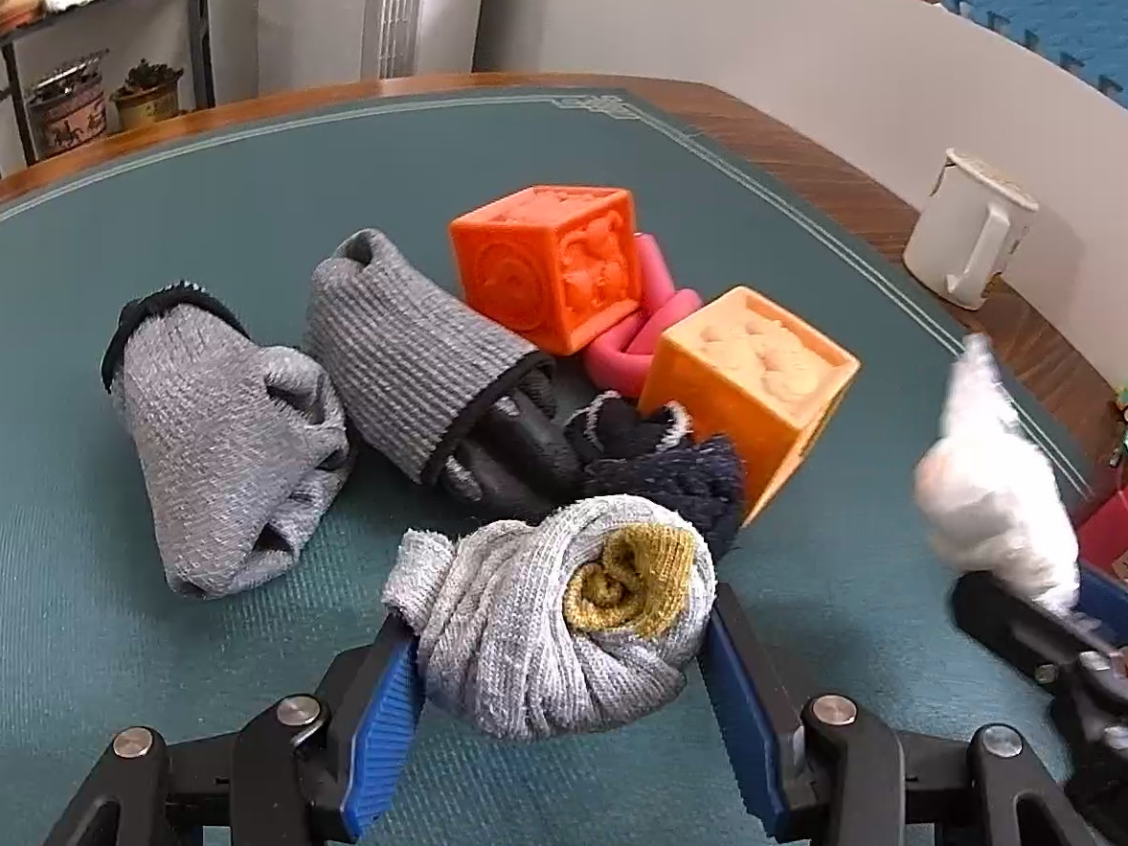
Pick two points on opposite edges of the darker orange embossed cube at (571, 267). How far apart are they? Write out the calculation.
Real size ~ 7.4 cm
Edges: (461, 279), (638, 261)
Size in the image = sqrt((638 - 461)**2 + (279 - 261)**2) = 178 px
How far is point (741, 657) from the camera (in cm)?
9.2
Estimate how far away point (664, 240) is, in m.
0.34
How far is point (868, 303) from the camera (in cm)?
33.1
